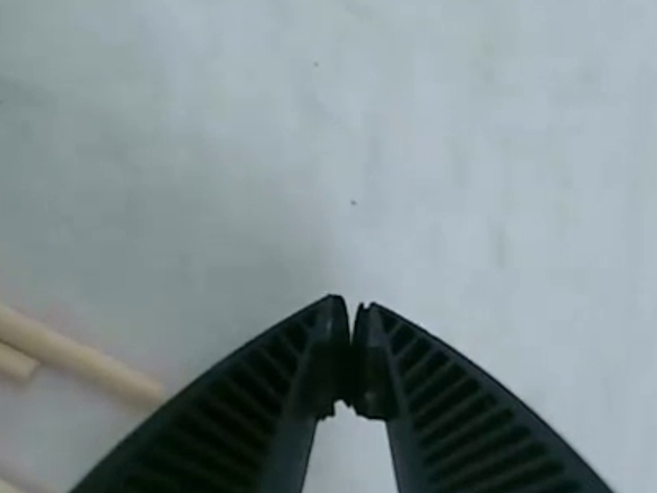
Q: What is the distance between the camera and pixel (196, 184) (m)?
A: 0.14 m
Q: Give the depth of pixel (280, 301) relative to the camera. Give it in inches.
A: 6 in
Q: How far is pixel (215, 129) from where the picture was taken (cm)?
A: 14 cm
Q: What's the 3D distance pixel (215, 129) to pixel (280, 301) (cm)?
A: 3 cm
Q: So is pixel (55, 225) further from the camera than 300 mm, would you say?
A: no
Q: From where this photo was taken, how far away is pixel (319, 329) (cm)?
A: 12 cm
